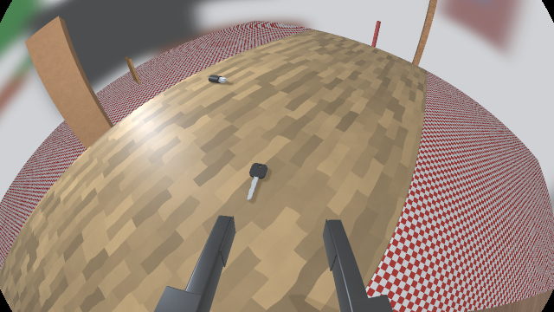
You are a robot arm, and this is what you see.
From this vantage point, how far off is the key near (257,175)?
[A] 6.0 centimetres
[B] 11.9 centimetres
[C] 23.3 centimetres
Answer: C
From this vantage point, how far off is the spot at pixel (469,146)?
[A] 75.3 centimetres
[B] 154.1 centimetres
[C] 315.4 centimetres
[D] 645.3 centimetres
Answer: B
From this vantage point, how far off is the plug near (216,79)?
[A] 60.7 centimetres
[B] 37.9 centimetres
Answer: B
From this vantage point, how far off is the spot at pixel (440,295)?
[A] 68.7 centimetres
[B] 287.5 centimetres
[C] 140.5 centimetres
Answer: A
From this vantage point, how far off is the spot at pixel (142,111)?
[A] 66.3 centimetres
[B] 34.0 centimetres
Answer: B
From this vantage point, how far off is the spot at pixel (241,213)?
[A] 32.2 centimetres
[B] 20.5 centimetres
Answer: B
